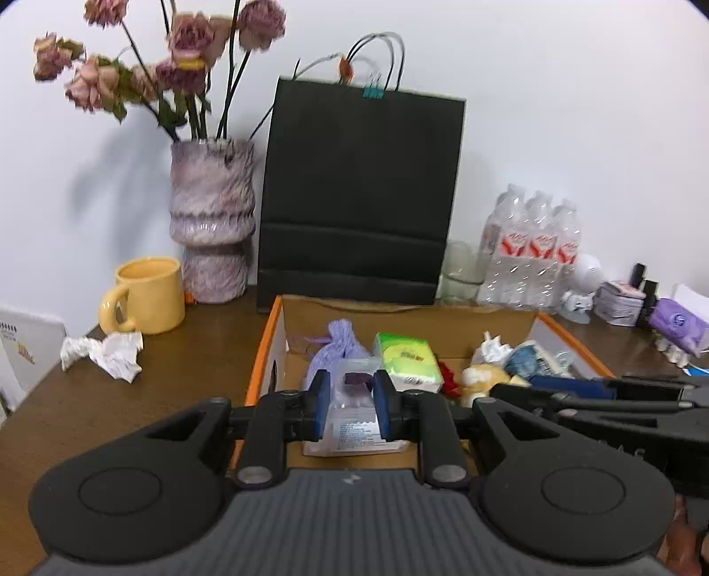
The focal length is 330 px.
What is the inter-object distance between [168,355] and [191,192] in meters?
0.211

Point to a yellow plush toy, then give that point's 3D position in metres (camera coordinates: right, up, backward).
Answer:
(482, 377), at (0.115, -0.071, -0.274)

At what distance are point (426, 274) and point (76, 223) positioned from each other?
699 mm

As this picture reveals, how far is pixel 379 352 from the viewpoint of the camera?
27.5 cm

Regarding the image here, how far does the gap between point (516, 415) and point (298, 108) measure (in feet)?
1.350

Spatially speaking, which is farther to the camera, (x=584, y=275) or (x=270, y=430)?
(x=584, y=275)

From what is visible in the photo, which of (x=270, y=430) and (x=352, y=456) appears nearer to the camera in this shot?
(x=270, y=430)

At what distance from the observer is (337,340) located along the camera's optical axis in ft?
1.058

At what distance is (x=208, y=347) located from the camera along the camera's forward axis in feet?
1.198

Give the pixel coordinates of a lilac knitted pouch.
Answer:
(336,349)

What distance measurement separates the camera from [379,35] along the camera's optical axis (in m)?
0.411

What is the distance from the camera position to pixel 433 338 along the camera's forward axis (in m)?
0.379

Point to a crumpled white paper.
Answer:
[106, 354]

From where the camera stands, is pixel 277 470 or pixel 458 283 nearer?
pixel 277 470

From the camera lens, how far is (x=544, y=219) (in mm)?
506

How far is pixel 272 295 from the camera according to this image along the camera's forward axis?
1.478 ft

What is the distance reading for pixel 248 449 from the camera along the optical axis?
2.70 inches

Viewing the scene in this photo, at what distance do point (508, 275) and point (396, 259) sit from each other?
231 millimetres

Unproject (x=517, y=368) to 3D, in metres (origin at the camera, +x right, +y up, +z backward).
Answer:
(0.155, -0.068, -0.281)

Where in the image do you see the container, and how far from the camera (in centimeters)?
(265, 346), 25.5 centimeters

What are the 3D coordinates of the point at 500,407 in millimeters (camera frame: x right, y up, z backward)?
(45, -34, -90)

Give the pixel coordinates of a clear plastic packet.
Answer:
(354,425)

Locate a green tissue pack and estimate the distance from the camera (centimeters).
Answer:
(408, 359), 26.3 centimeters
